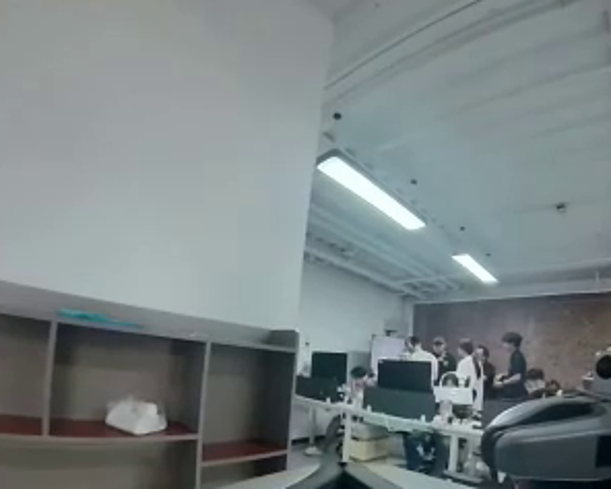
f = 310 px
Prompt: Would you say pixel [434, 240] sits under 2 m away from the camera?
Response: No.

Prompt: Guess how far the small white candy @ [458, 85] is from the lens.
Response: This photo doesn't show any small white candy.

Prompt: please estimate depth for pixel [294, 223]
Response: About 1.08 m.

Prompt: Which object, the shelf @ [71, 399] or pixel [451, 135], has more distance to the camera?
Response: Pixel [451, 135].

